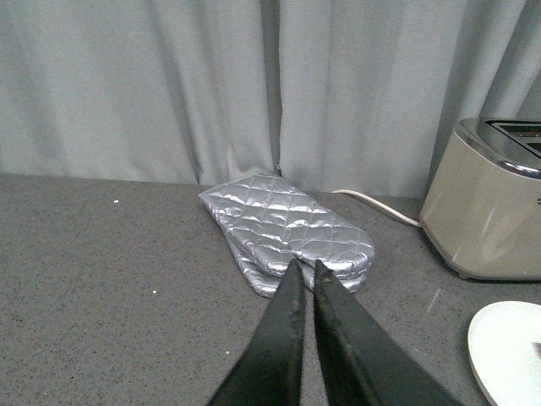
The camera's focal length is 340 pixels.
Prompt: What's the depth of the spot at pixel (281, 89) in this frame? Use meters. A rough figure will do.
Response: 0.52 metres

Prompt: How far from the spot at pixel (227, 106) is the spot at pixel (299, 42)? Use meters. A rough figure will do.
Response: 0.15 metres

Prompt: Would the spot at pixel (58, 42) be more than 1 metre from the camera in this shot? Yes or no?
Response: no

